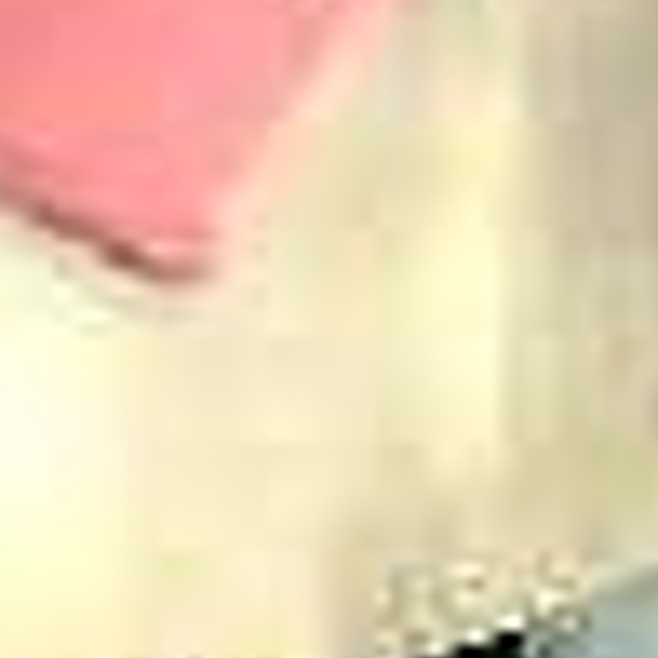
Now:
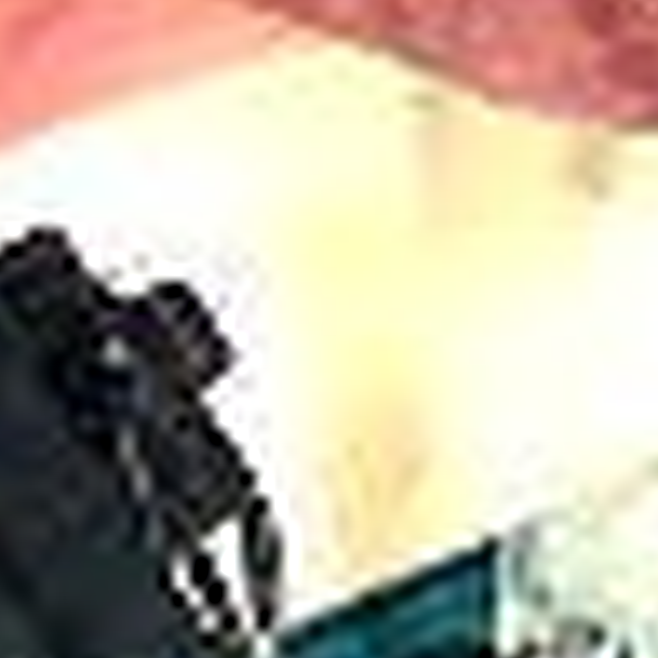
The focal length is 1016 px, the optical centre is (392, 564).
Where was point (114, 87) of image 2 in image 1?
out of view
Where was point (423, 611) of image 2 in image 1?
out of view
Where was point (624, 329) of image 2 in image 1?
out of view
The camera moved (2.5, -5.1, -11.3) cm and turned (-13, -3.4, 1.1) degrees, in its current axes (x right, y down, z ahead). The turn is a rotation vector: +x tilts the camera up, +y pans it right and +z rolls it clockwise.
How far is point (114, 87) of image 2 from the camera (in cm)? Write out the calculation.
In image 1: out of view, so can't triangulate
Depth by eye ~ 29.1 cm
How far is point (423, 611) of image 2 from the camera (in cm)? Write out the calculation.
In image 1: out of view, so can't triangulate
Depth by eye ~ 56.3 cm
